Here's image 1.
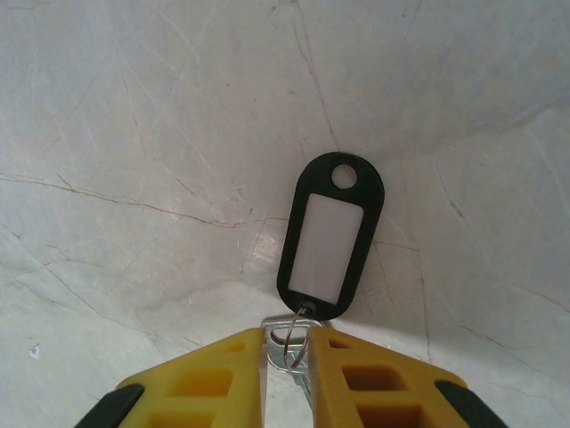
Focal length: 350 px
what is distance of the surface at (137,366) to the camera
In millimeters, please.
139 millimetres.
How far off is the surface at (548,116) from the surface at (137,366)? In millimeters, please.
154 millimetres.
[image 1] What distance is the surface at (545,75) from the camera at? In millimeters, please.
68 millimetres.
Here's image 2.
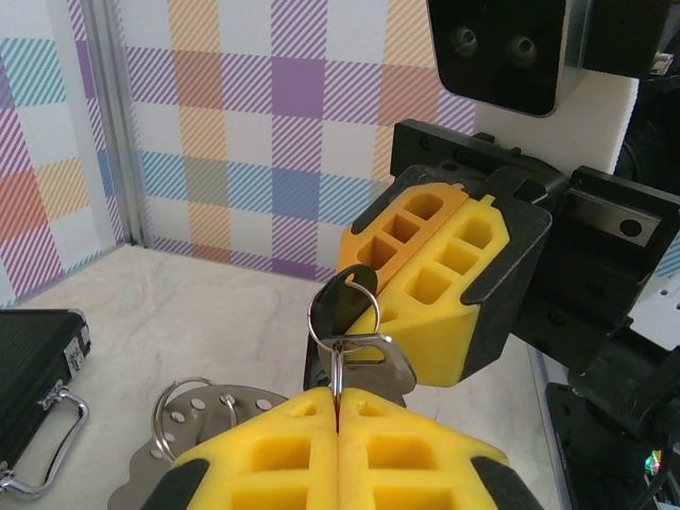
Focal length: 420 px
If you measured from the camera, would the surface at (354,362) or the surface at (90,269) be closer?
The surface at (354,362).
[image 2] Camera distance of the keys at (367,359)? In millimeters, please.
117 millimetres.
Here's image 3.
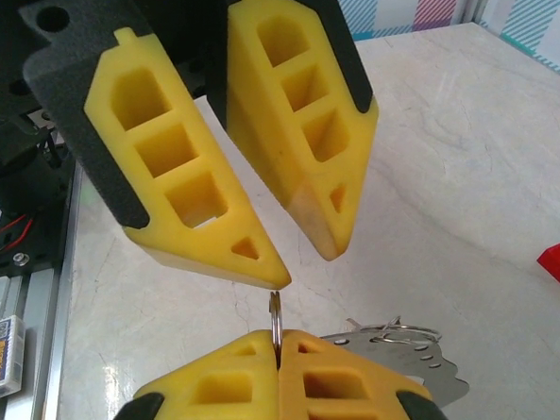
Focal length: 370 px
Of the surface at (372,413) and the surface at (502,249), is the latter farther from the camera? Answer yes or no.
Yes.
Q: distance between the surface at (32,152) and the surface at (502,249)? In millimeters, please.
472 millimetres.
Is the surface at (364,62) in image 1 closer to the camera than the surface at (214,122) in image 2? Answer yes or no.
Yes.
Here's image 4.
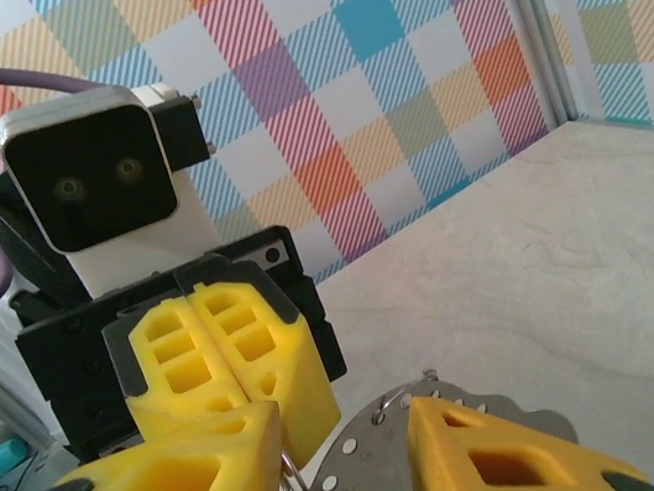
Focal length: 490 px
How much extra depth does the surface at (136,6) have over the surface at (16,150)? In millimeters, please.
509 millimetres.
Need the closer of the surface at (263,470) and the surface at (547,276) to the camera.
The surface at (263,470).
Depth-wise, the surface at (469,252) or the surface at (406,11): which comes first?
The surface at (469,252).
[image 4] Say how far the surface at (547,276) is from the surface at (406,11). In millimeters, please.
460 millimetres.
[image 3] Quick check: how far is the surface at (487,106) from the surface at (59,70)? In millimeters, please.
577 millimetres.
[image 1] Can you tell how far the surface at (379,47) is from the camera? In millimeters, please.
76 millimetres.
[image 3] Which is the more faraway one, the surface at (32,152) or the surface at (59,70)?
The surface at (32,152).
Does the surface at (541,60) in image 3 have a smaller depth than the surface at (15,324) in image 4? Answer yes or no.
No.
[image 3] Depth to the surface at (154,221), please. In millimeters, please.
76 millimetres.
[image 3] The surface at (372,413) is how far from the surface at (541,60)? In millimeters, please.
776 millimetres.
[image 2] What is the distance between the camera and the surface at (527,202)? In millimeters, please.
126 millimetres.
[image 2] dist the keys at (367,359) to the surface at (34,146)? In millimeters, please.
713 millimetres.
